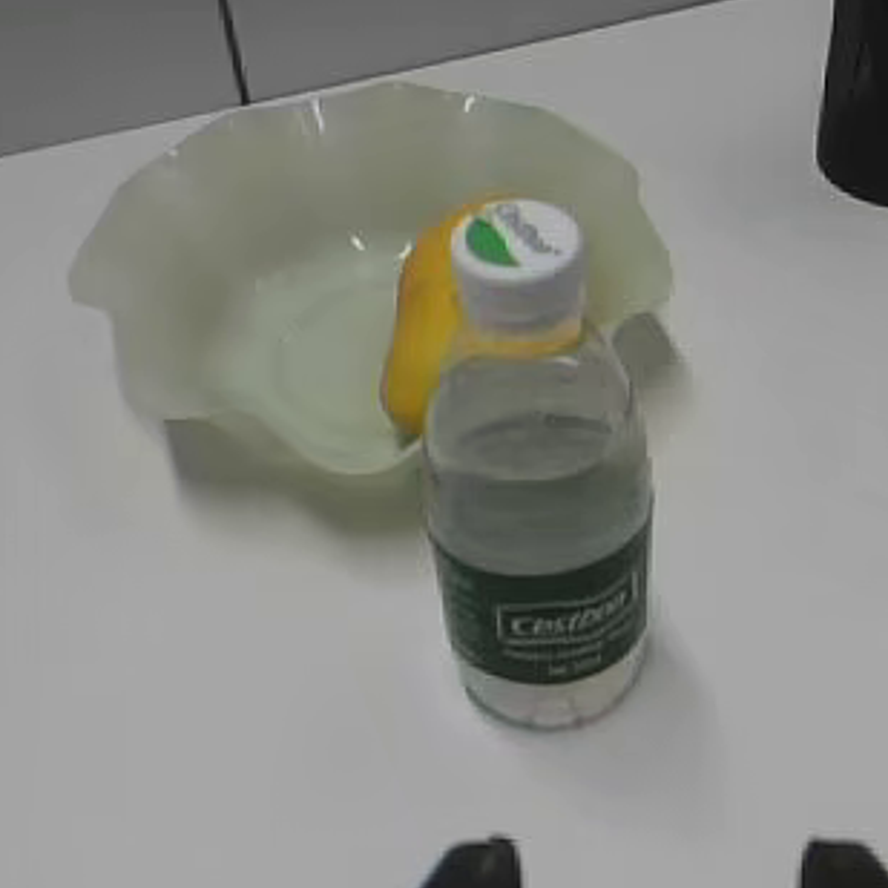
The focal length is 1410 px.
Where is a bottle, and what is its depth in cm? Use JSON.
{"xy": [538, 452], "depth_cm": 35.3}
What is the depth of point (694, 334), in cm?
56.3
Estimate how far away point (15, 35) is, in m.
0.609
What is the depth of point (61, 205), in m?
0.616
